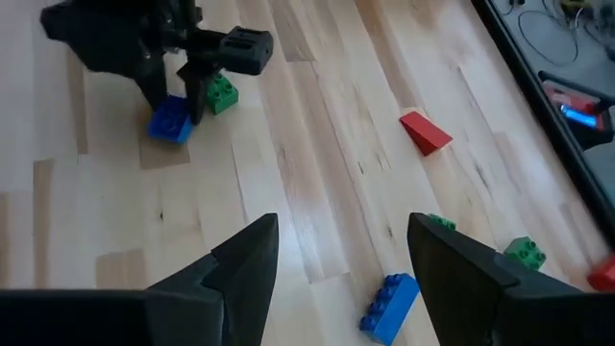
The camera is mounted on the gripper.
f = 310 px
Holding the green block seen at (223, 91) still, which way must the gripper be shifted, left or right as the camera sees it, to end up at the green block seen at (223, 91)? -> Left
If the green block seen at (223, 91) started tipping sideways toward the red wedge, which side of the green block seen at (223, 91), left or right as the camera sees it, would need a brace? -> Right
Cropping steadily from the right border, which object starts losing pixels first: the blue block seen at (171, 122) or the red wedge? -> The red wedge
To tow the blue block seen at (171, 122) toward the nearer side edge of the picture, do you pull it right? -> No
